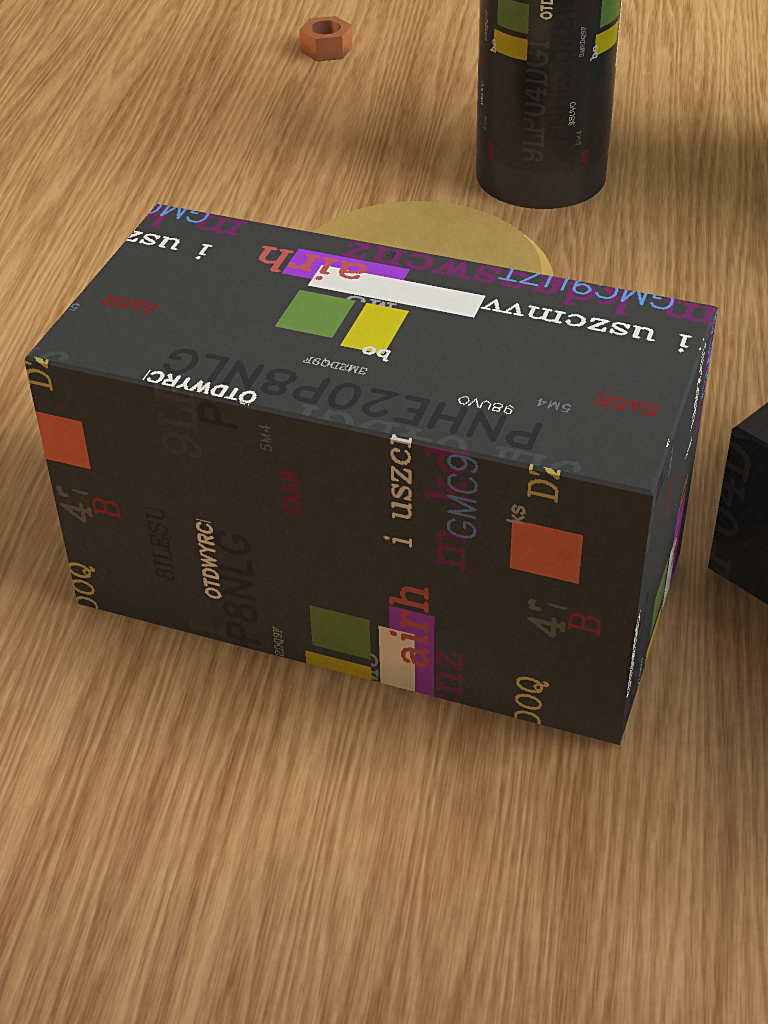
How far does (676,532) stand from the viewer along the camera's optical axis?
0.405m

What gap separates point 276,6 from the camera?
68.9cm

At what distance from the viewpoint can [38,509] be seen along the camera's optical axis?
0.451m

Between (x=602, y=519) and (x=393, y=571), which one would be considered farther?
(x=393, y=571)

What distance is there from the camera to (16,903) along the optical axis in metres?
0.355

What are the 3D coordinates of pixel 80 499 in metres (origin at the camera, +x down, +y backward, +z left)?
(-0.003, -0.393, 0.076)

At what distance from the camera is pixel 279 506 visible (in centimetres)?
36.9

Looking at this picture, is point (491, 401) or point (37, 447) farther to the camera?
point (37, 447)

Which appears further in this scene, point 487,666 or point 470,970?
point 487,666

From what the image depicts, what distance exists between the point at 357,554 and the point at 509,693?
0.053 m

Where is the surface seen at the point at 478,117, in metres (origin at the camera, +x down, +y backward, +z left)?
(-0.142, -0.562, -0.034)

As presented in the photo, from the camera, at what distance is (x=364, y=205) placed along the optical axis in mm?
568

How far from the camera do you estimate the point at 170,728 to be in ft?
1.283

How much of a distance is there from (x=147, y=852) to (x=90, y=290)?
5.38 inches

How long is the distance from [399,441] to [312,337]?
0.042 meters

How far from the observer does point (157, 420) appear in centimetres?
36.4

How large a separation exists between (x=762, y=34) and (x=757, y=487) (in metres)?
0.335

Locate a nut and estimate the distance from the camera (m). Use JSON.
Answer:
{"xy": [326, 38], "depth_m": 0.644}
